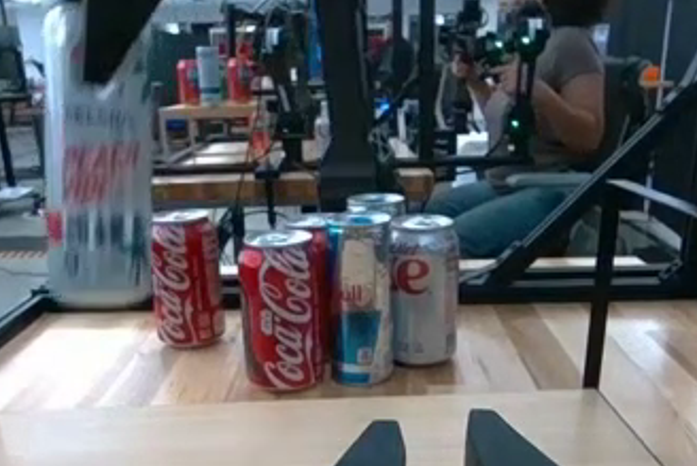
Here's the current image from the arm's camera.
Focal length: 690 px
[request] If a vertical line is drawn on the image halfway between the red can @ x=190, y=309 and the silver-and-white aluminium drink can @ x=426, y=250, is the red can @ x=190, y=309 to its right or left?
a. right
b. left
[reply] b
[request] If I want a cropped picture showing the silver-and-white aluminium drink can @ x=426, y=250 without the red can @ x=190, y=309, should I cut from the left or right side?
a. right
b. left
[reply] b
